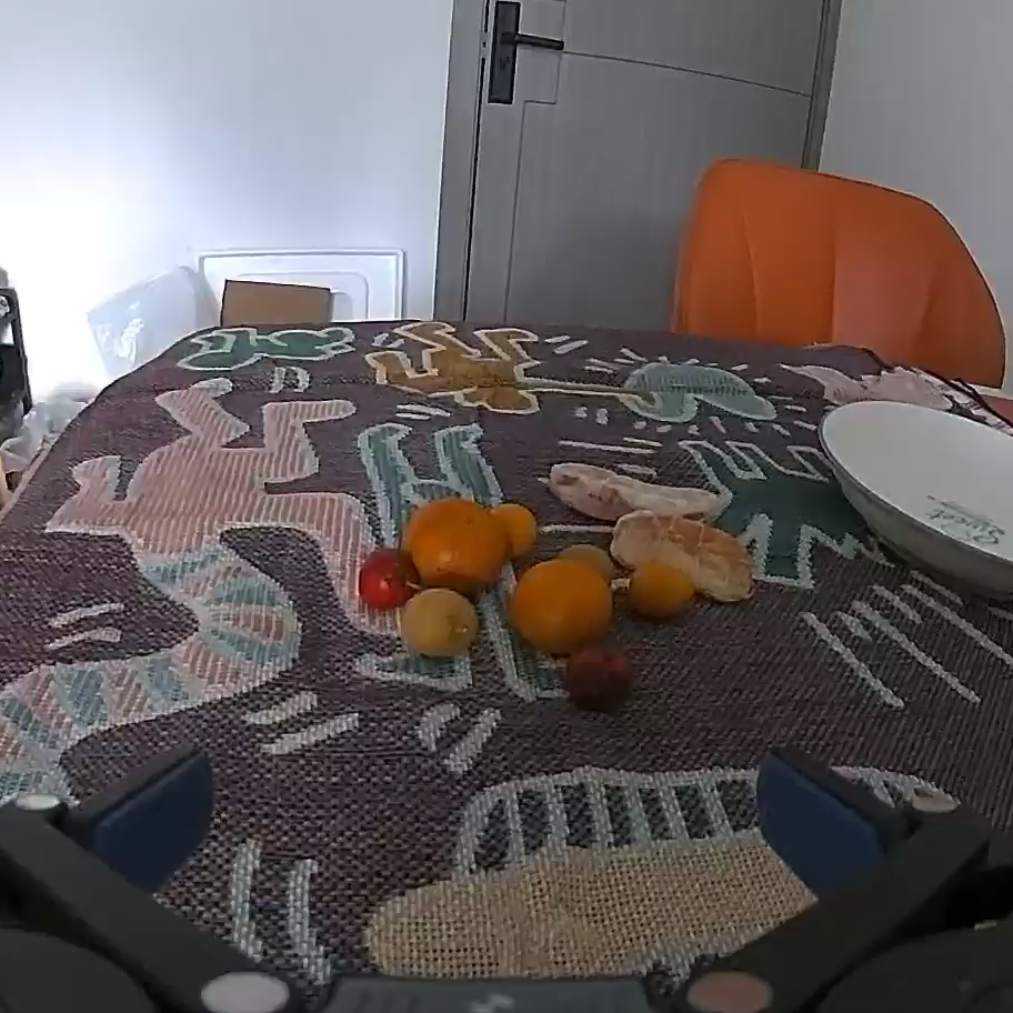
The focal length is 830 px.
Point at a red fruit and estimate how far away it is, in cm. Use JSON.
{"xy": [600, 680], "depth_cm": 29.0}
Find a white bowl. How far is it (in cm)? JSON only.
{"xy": [958, 494], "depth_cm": 46.3}
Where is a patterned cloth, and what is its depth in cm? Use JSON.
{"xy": [409, 815], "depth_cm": 24.7}
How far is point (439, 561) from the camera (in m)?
0.332
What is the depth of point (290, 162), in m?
1.610
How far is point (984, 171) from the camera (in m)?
1.153
